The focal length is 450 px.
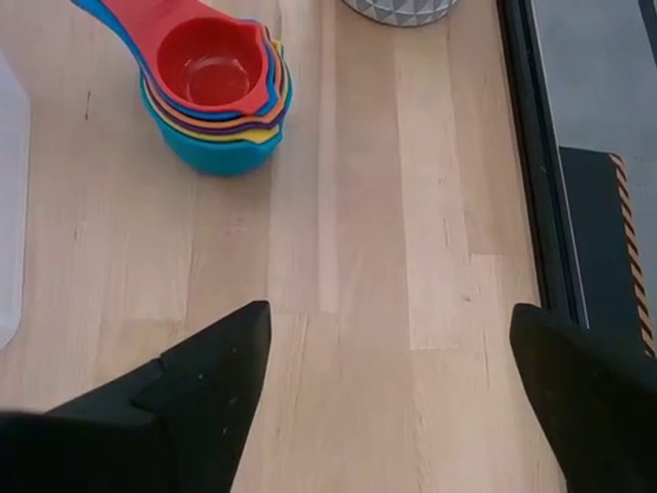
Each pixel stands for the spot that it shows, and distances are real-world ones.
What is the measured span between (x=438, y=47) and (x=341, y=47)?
8.4 centimetres

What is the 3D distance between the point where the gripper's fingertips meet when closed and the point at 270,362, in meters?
0.178

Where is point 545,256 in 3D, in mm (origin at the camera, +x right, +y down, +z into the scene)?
(158, 7, 313)

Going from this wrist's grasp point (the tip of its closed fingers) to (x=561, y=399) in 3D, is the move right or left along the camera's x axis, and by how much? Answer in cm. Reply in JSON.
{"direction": "right", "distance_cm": 2.7}

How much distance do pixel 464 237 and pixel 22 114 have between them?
0.300 metres

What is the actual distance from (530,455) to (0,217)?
339 mm

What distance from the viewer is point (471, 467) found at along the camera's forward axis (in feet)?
0.873

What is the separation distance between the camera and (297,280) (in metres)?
0.289

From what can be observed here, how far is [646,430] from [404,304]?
0.235 metres

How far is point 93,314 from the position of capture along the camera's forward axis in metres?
0.264

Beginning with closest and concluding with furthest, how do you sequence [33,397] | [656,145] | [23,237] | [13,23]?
[33,397]
[23,237]
[13,23]
[656,145]

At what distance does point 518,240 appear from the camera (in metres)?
0.321

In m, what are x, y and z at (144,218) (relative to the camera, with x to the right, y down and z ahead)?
(-0.116, -0.018, 0.286)

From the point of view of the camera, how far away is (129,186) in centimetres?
29.0

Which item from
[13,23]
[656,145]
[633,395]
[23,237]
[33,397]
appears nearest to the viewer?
[633,395]

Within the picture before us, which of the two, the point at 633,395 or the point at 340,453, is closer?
the point at 633,395

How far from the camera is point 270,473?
0.249 m

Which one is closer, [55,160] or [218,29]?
[218,29]

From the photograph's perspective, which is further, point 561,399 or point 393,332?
point 393,332

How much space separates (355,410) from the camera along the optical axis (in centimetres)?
26.7

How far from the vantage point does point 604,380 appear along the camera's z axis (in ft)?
0.220

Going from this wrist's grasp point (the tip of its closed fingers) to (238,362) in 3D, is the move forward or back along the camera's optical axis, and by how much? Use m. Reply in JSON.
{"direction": "back", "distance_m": 0.029}

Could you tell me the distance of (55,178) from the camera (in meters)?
0.284

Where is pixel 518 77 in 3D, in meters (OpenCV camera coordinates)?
(0.157, -0.140, 0.357)

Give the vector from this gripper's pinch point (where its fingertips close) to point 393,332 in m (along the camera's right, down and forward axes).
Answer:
(0.027, 0.038, 0.178)

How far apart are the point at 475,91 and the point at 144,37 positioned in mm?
250

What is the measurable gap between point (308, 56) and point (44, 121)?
18.7 centimetres
